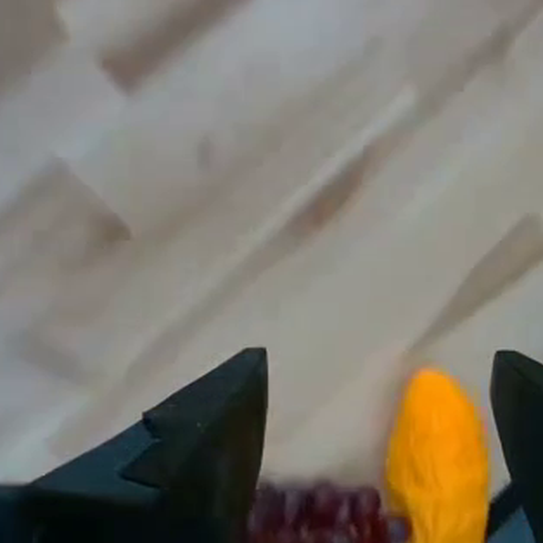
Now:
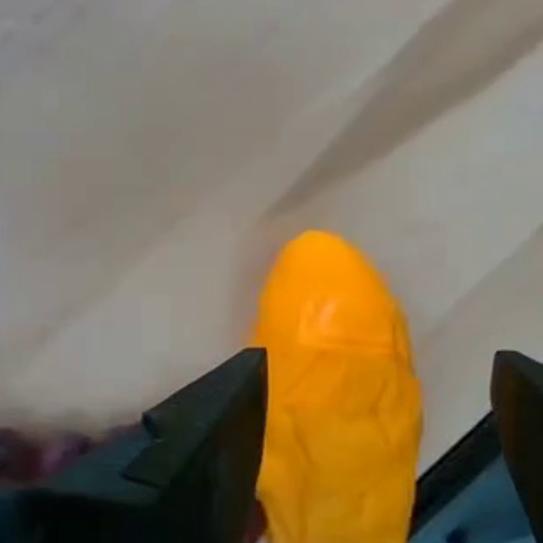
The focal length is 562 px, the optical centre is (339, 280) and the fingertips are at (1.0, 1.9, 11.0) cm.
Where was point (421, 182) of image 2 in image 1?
[481, 336]
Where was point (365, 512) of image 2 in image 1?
[464, 522]
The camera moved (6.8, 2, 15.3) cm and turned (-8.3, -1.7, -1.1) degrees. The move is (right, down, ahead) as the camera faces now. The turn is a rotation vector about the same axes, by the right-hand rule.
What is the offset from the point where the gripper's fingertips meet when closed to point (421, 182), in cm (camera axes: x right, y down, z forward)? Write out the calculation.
Same point in image 1: (481, 336)
Lens distortion: small
With the camera's turn undone = (481, 336) rotated by (8.3, 1.7, 1.1) degrees = (498, 257)
Shift in x = 498 - 421 = 77 px
Pixels from centre = 498 - 339 = 159 px
Depth = (focal length * move right - pixels from centre * move ahead) / shift = (562 * 6.8 - 159 * 15.3) / 77 = (3821.6 - 2432.7) / 77 = 1388.9 / 77 = 18.0 cm
Right of the camera = (x - centre x) * depth / focal length = (421 - 339) * 18.0 / 562 = 2.6 cm
Down from the camera = (y - centre y) * depth / focal length = (182 - 280) * 18.0 / 562 = -3.1 cm
From the fingertips = (right, down, depth) - fingertips = (2.6, -3.1, 18.0) - (1.0, 1.9, 11.0) = (1.6, -5.0, 7.0) cm
Between the fingers? no
